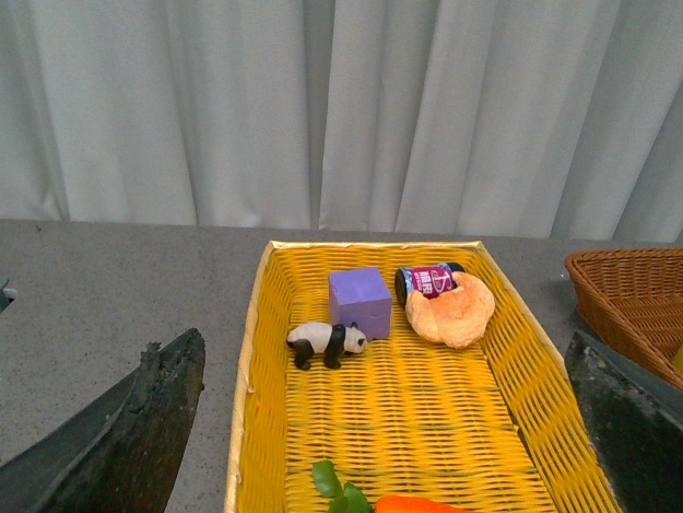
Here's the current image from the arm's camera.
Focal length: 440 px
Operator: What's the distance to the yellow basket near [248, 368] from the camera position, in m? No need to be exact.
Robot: 0.36 m
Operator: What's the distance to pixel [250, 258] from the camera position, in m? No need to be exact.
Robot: 0.63 m
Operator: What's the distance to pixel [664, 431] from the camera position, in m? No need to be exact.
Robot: 0.07 m
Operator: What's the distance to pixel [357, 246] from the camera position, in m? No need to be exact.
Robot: 0.56 m
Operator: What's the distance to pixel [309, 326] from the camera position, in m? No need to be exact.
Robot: 0.44 m
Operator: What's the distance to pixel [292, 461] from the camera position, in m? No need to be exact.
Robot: 0.36 m
